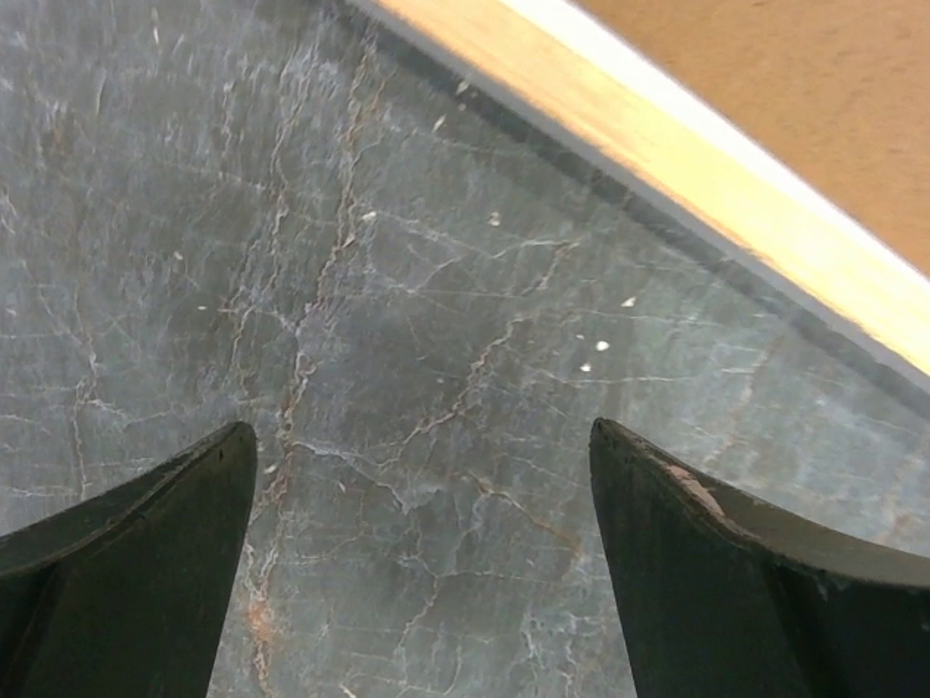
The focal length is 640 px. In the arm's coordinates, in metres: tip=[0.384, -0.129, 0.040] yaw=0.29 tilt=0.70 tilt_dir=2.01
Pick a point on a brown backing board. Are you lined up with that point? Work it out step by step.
Brown backing board: pixel (883, 92)
Spot straight below the gripper: (434, 398)
Offset right in the picture: about 0.111 m
Offset up in the picture: about 0.079 m
Picture right, in the arm's axes = (cos(yaw), sin(yaw)) = (cos(0.29), sin(0.29)) = (0.958, 0.286)
Picture up, in the arm's axes = (-sin(yaw), cos(yaw)) = (-0.286, 0.958)
Move = offset right * picture right + offset up * picture up = 0.111 * (0.958, 0.286) + 0.079 * (-0.286, 0.958) = (0.084, 0.107) m
New position = tip + move = (0.384, -0.129) + (0.084, 0.107) = (0.468, -0.022) m
Length of the move = sqrt(0.084^2 + 0.107^2) = 0.136 m
Lined up (within 0.02 m)? 0.136 >= 0.02, so no
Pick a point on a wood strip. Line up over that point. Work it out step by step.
Wood strip: pixel (536, 52)
Spot straight below the gripper: (434, 398)
Offset right in the picture: about 0.026 m
Offset up in the picture: about 0.088 m
Picture right, in the arm's axes = (cos(yaw), sin(yaw)) = (cos(0.29), sin(0.29)) = (0.958, 0.286)
Picture up, in the arm's axes = (-sin(yaw), cos(yaw)) = (-0.286, 0.958)
Move = offset right * picture right + offset up * picture up = 0.026 * (0.958, 0.286) + 0.088 * (-0.286, 0.958) = (0.000, 0.092) m
New position = tip + move = (0.384, -0.129) + (0.000, 0.092) = (0.384, -0.037) m
Length of the move = sqrt(0.000^2 + 0.092^2) = 0.092 m
Already lined up (within 0.02 m)? 0.092 >= 0.02, so no
